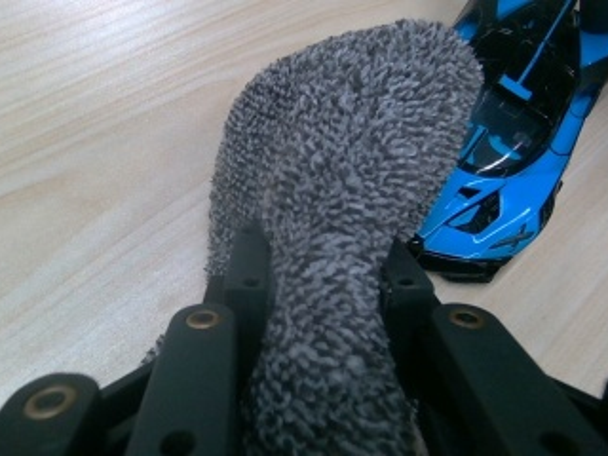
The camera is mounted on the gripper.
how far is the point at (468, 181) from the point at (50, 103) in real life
around 153 millimeters

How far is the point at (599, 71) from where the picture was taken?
around 170 millimeters

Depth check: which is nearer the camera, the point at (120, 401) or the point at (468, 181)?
the point at (120, 401)

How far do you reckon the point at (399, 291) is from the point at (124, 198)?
around 104 millimeters

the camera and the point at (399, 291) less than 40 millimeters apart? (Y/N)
N

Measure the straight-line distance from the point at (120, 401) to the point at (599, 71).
around 201 millimeters

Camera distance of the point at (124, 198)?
around 139 millimeters

